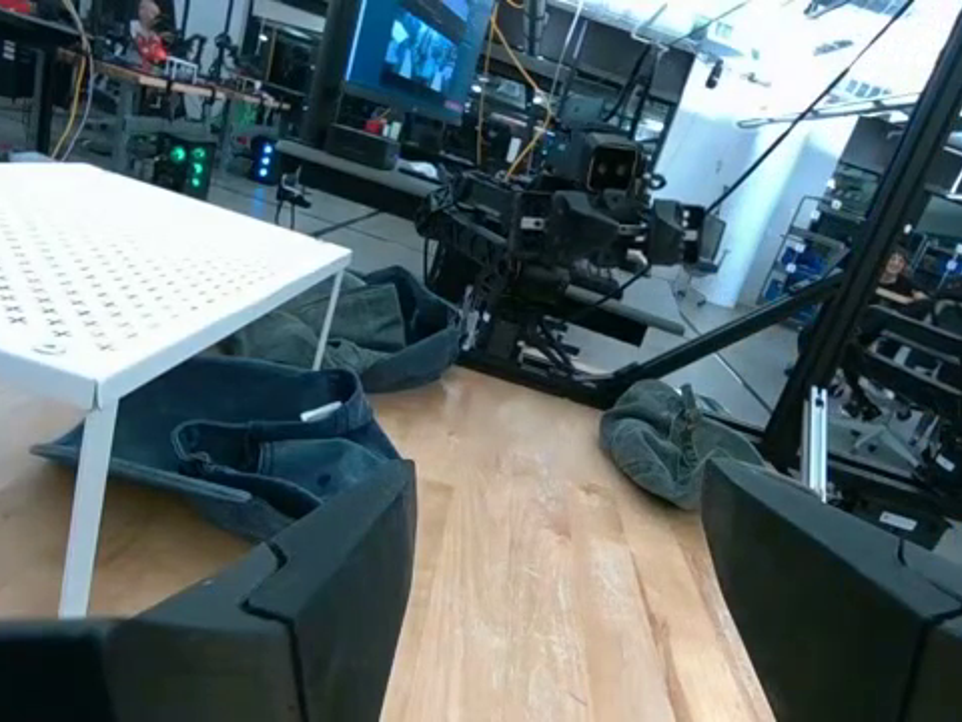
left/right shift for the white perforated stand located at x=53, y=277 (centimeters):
left: 20.5
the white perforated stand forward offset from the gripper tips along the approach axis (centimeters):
18.1
